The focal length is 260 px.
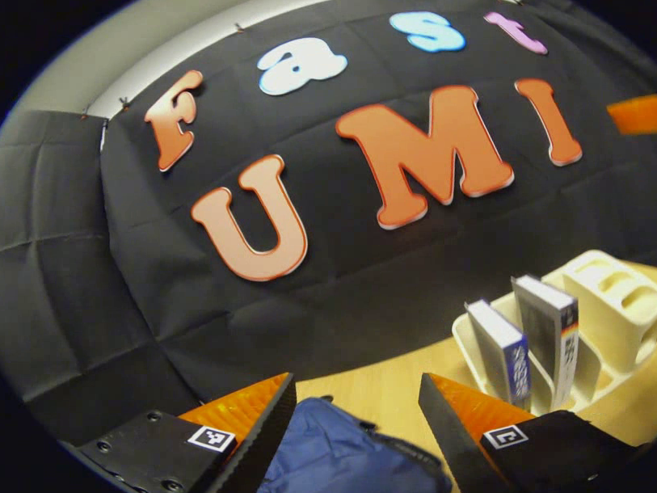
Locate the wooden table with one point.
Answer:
(652, 404)

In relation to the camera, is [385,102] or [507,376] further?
[385,102]

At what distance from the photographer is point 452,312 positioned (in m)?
0.616

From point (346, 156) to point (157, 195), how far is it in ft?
2.071

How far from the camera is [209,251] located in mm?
730

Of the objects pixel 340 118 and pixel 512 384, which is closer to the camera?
pixel 512 384

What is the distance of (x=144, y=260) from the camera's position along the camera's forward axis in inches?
26.29

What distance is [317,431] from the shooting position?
375 mm

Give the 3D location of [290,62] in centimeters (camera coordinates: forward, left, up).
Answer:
(52.0, 11.7, 55.7)

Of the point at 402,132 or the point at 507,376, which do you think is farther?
the point at 402,132

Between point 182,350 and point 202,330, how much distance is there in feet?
0.381

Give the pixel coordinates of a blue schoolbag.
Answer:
[346,478]

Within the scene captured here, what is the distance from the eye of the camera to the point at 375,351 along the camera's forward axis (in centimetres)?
70.2

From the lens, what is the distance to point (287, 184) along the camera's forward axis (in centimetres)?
61.1

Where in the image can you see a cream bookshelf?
(612, 299)

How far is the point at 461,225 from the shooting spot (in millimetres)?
545

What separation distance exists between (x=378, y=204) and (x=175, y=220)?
61.9 centimetres

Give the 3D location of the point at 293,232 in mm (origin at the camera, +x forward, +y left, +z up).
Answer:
(644, 88, 40)

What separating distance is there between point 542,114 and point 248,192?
2.636ft

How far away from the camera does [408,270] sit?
24.18 inches
